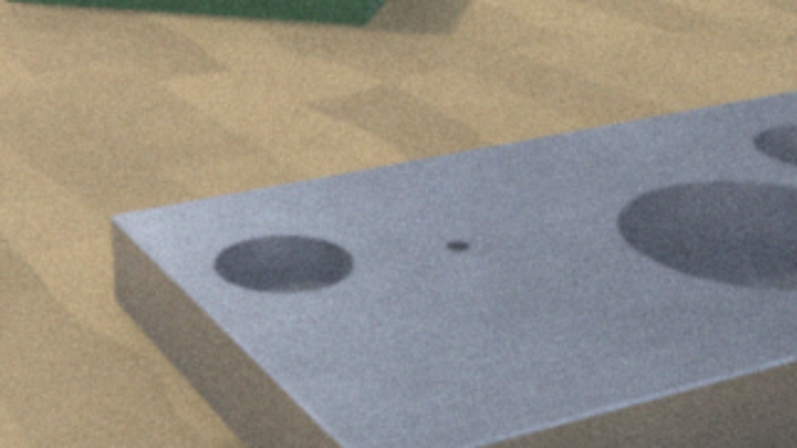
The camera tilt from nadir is 67 degrees.
